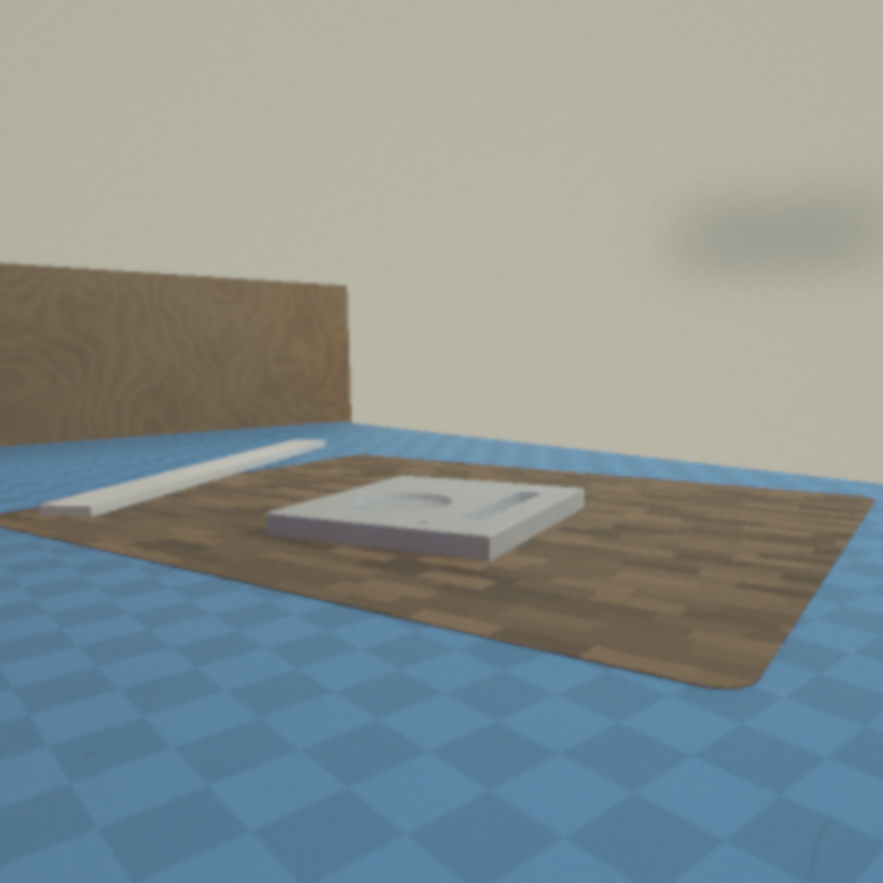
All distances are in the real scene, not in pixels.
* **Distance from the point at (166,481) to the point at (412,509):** 18 centimeters
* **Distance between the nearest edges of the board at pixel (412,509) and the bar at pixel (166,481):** 11 centimeters
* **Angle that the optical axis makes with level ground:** 6°
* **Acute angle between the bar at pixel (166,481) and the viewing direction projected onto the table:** 14°
